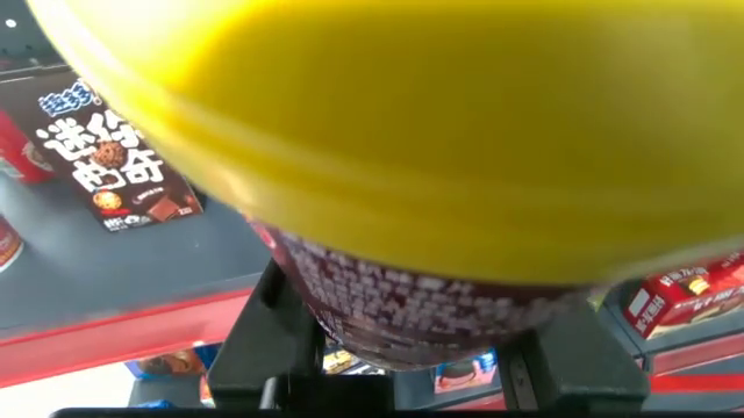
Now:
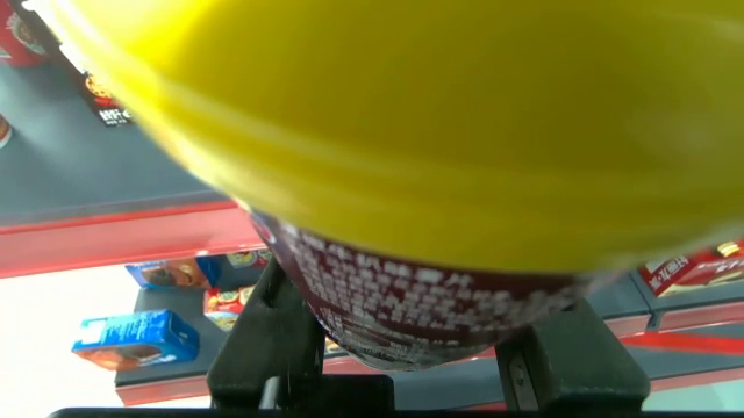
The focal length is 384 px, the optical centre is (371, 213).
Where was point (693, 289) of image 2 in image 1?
[677, 329]
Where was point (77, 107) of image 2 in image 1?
[83, 217]
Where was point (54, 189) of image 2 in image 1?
[61, 296]
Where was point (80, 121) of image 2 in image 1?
[86, 230]
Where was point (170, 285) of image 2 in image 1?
[166, 373]
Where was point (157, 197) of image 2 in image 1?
[157, 296]
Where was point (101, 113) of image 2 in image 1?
[106, 221]
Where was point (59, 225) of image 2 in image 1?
[66, 330]
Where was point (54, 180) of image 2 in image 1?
[61, 287]
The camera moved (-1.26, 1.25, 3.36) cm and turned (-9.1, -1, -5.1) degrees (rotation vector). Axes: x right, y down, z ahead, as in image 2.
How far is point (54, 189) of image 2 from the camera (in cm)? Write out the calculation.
In image 1: (61, 296)
Lens distortion: small
With the camera's turn undone = (61, 296) rotated by (9.1, 1, 5.1) degrees = (73, 207)
Shift in x = 73 − 54 = 19 px
Pixels from centre = 73 − 371 = -298 px
Depth = (focal length × move right − pixels from centre × move ahead) ÷ shift = (384 × (-1.26) − (-298) × 3.36) ÷ 19 = (-483.84 − (-1001.28)) ÷ 19 = 517.44 ÷ 19 = 27.2 cm
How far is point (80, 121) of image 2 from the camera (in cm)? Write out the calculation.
In image 1: (86, 230)
Lens distortion: small
With the camera's turn undone = (86, 230) rotated by (9.1, 1, 5.1) degrees = (96, 144)
Shift in y = 144 − 121 = 23 px
Pixels from centre = 144 − 213 = -69 px
Depth = (focal length × move down − pixels from centre × move ahead) ÷ shift = (384 × 1.25 − (-69) × 3.36) ÷ 23 = (480 − (-231.84)) ÷ 23 = 711.84 ÷ 23 = 30.9 cm
